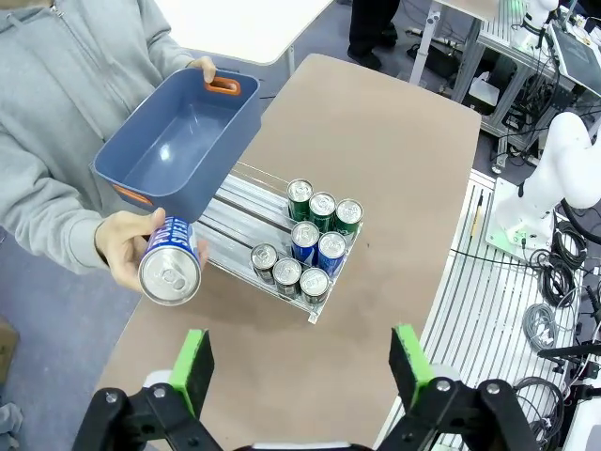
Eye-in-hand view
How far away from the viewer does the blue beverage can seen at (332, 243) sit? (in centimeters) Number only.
60.4
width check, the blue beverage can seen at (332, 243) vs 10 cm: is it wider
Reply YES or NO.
NO
